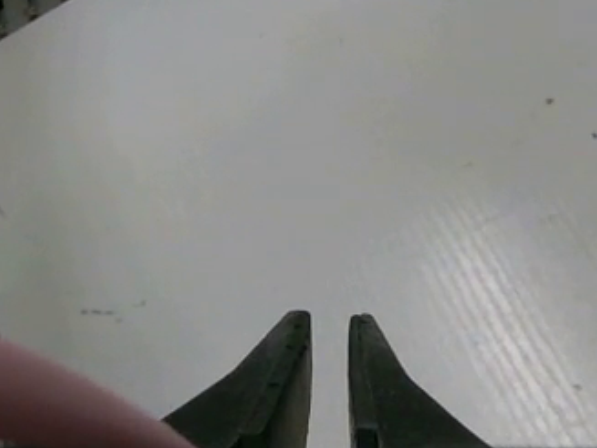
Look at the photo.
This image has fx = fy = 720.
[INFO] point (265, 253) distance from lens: 14.5 inches.
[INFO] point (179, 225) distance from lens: 15.6 inches.
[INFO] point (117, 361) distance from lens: 14.6 inches.
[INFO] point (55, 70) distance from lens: 19.8 inches.
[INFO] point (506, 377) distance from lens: 11.5 inches.
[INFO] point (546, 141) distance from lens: 13.2 inches.
